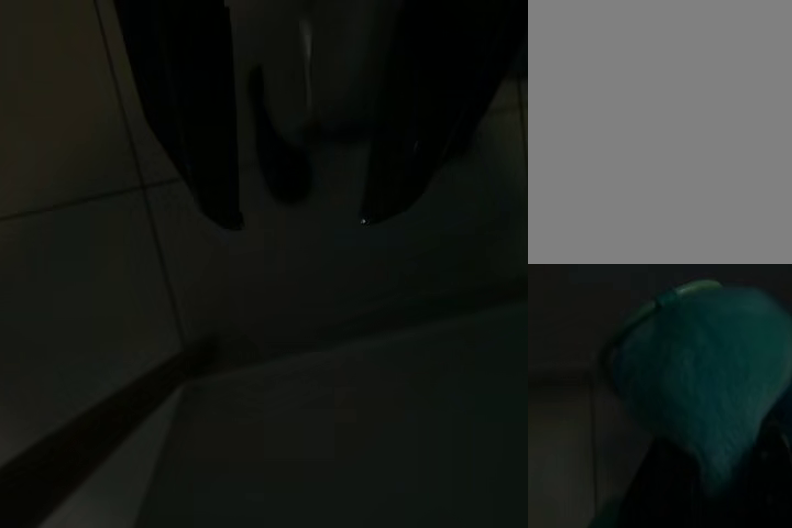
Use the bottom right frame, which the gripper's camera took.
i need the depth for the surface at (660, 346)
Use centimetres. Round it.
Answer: approx. 9 centimetres
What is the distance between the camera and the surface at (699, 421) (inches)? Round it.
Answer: approx. 3 inches
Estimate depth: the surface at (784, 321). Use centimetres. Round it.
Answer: approx. 10 centimetres
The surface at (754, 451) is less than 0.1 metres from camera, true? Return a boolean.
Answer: true
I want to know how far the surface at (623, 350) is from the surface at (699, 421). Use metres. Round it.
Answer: approx. 0.02 metres
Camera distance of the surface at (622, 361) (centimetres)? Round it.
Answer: approx. 9 centimetres
